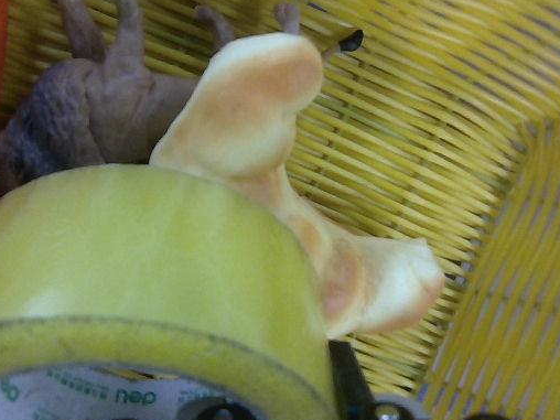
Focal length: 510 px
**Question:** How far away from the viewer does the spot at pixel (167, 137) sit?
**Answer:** It's about 0.142 m away.

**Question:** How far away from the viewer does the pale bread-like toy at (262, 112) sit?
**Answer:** It's about 0.139 m away.

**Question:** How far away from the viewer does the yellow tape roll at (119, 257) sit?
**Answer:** It's about 0.099 m away.

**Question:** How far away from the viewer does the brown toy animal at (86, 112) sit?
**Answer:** It's about 0.151 m away.

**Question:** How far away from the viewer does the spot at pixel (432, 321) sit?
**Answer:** It's about 0.233 m away.

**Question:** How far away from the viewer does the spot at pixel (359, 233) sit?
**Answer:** It's about 0.216 m away.

